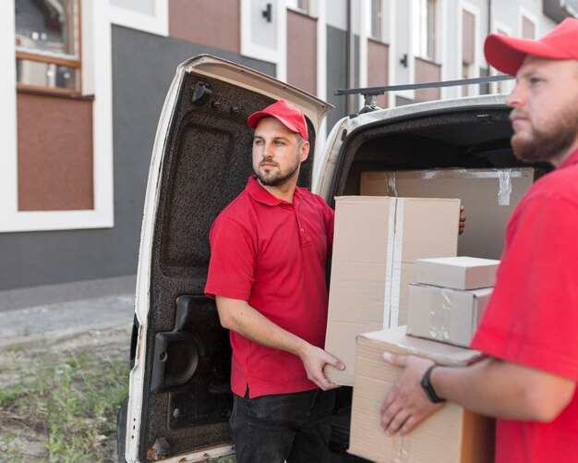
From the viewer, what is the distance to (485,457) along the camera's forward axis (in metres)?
1.36

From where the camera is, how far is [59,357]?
210 inches

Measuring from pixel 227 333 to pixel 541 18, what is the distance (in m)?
21.2

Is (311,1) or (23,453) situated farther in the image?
(311,1)

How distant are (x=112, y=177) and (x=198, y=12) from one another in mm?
2724

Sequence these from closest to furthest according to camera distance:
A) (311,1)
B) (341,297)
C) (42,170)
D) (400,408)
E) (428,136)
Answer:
(400,408), (341,297), (428,136), (42,170), (311,1)

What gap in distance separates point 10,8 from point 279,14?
4485mm

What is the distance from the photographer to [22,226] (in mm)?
7023

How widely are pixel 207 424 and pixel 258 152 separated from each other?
3.26ft

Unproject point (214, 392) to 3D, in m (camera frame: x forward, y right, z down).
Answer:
(2.28, -0.27, 0.58)

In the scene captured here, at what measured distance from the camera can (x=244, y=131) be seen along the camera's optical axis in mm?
2420

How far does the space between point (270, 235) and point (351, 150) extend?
931 millimetres

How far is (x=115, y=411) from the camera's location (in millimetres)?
3926

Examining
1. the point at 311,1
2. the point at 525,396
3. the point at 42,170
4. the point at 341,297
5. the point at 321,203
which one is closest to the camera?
the point at 525,396

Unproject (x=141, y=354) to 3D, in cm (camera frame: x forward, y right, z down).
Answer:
(207, -48, 40)

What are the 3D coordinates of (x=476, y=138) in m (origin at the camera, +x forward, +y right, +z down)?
(3.36, 1.00, -0.50)

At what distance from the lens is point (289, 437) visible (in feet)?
7.00

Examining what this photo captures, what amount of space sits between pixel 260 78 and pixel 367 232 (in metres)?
0.75

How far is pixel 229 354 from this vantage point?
2.31 m

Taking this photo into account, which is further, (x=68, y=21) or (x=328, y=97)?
(x=328, y=97)

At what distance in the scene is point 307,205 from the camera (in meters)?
2.34

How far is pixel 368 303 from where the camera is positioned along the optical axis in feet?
6.50

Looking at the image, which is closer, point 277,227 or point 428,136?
point 277,227
